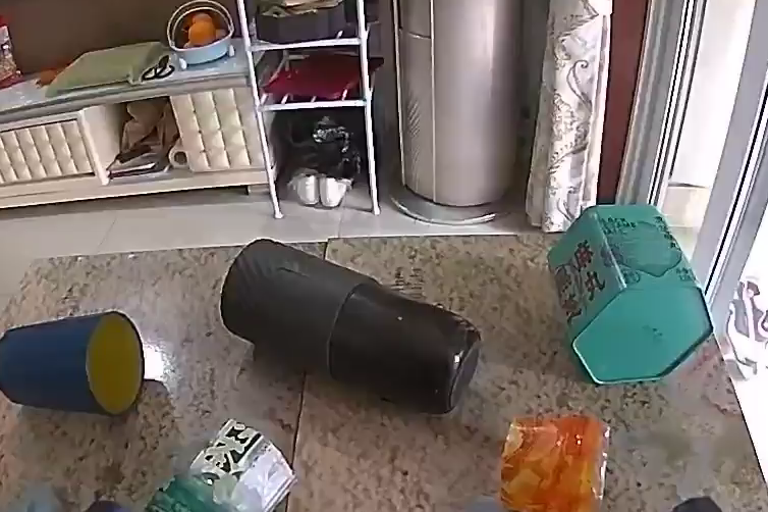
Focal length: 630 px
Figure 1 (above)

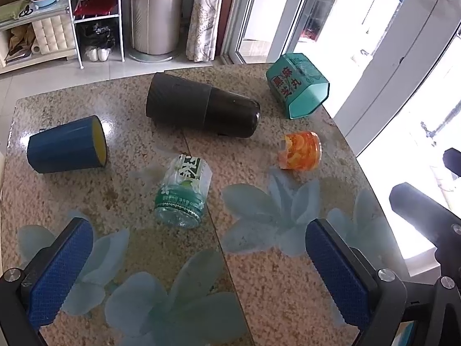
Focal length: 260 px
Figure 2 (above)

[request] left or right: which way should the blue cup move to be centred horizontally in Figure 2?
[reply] Right.
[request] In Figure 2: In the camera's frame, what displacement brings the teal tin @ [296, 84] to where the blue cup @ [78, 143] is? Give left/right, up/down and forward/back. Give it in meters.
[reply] 0.332m to the left; 0.107m down; 0.107m back.
